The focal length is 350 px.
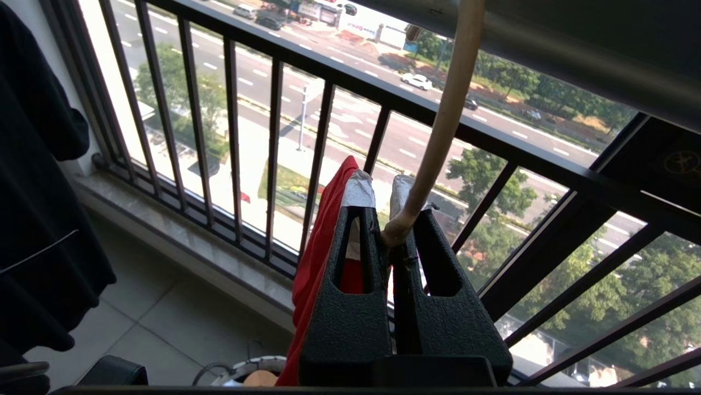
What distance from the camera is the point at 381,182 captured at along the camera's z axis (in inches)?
36.33

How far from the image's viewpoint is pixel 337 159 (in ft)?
3.300
